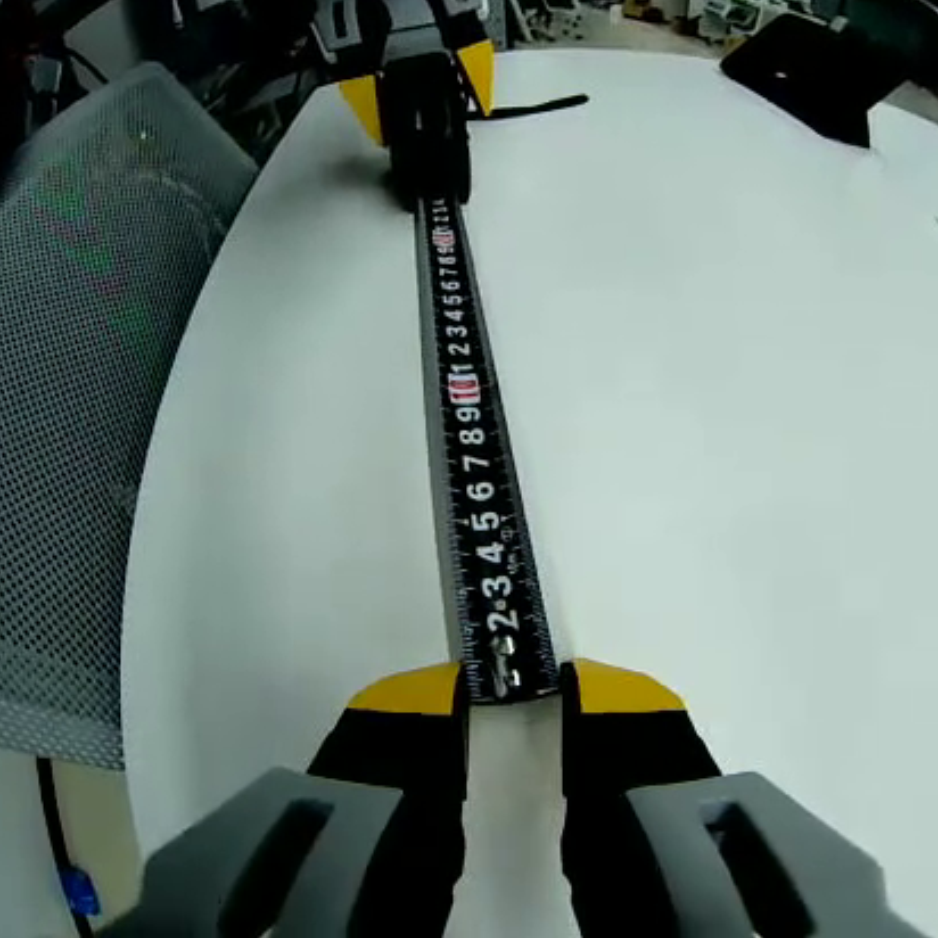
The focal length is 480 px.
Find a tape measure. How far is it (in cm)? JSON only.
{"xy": [508, 665], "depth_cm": 11.2}
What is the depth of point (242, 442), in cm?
17.2
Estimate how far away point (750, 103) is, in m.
0.357
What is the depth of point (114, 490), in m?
0.165
